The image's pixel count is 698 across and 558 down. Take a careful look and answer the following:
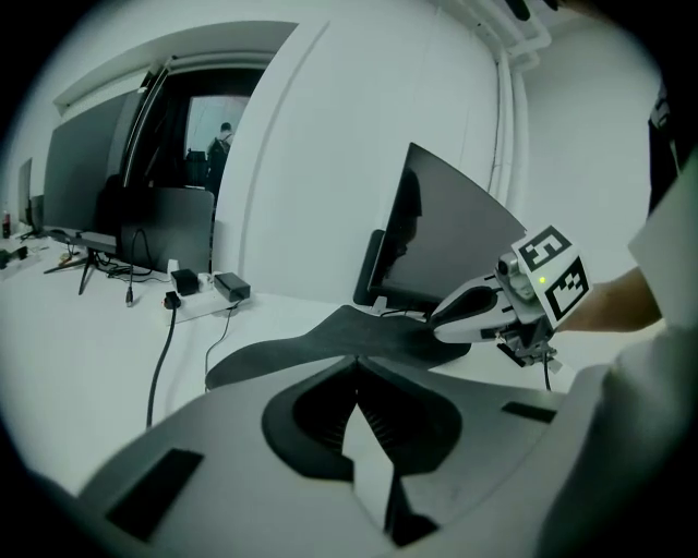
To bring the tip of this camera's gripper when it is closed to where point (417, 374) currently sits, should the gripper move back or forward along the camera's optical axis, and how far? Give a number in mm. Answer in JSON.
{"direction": "back", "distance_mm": 35}

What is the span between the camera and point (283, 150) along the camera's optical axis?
0.409 meters

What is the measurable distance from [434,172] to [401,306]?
16.41 inches

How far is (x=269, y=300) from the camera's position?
0.428m

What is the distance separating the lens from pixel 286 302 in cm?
44.6

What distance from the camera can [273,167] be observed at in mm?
419

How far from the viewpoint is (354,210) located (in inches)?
20.47

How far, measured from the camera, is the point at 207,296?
0.297 metres

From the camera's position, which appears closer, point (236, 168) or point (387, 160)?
point (236, 168)

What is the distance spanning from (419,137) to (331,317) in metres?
0.718

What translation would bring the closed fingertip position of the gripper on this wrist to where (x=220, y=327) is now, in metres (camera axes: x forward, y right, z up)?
(0.160, -0.268, -0.047)

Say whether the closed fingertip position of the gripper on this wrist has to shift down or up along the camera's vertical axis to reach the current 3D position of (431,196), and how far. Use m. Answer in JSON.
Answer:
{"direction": "up", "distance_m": 0.248}

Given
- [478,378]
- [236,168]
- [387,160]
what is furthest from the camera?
[387,160]

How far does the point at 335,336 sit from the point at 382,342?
10.9cm

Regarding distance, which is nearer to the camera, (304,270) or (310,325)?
(310,325)

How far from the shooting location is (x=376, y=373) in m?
0.083

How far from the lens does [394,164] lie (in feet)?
1.649

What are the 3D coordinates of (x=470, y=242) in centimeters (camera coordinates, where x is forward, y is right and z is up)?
(42.1, 35.1, 10.3)

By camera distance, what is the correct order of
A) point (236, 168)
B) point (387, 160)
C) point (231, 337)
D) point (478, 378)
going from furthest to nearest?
point (387, 160), point (236, 168), point (478, 378), point (231, 337)

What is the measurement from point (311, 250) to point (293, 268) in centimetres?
8.5

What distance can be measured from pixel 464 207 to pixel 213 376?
2.086 feet

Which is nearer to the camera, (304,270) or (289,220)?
(289,220)

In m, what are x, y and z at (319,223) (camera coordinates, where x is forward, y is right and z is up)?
(0.507, -0.104, 0.171)

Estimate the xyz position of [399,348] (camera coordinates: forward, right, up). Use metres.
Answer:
(0.353, 0.110, -0.163)

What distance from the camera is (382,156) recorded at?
0.487 meters

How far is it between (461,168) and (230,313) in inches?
38.93

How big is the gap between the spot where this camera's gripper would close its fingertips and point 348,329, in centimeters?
28.8
